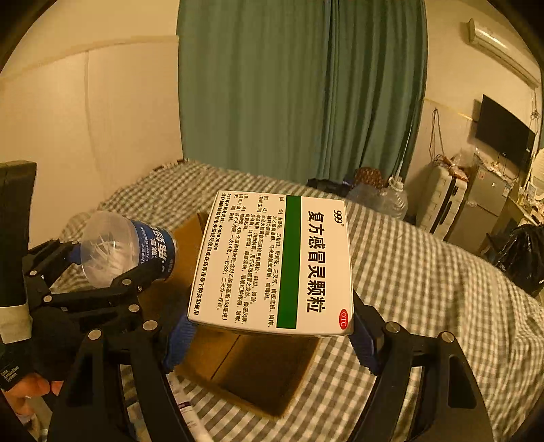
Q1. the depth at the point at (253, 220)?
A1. 10.8 centimeters

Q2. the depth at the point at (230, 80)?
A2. 78.9 centimeters

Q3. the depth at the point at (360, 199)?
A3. 156.8 centimeters

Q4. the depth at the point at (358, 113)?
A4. 169.3 centimeters

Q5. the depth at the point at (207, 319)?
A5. 8.2 centimeters

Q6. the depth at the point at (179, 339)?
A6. 7.1 centimeters

